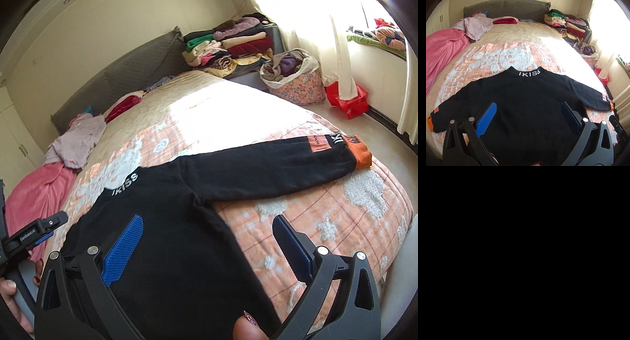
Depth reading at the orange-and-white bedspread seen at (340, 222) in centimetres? 15.9
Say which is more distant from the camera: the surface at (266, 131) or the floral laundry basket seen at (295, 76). floral laundry basket seen at (295, 76)
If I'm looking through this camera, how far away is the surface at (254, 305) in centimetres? 12.8
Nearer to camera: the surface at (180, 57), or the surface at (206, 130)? surface at (206, 130)
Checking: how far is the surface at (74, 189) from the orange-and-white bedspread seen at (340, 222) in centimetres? 94.4
